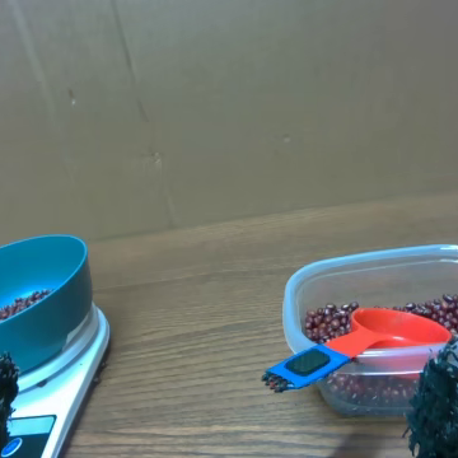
Quick check: fingertips to the bowl at (40, 262), along the approach axis, how far?
a. 8.5 centimetres
b. 31.6 centimetres
c. 16.4 centimetres
d. 60.9 centimetres
-> b
Compute the depth of the white scale at (54, 387) in camera coordinates.
a. 34.7 centimetres
b. 7.5 centimetres
c. 16.1 centimetres
-> a
Is the bowl at (40, 262) positioned to the left or right of the gripper in this frame?
a. right
b. left
-> b
how much to move the arm left or right and up or down so it lines up with the white scale at (54, 387)
a. right by 14.1 centimetres; up by 19.6 centimetres
b. right by 14.1 centimetres; down by 19.6 centimetres
c. left by 14.1 centimetres; down by 19.6 centimetres
d. left by 14.1 centimetres; up by 19.6 centimetres
-> c
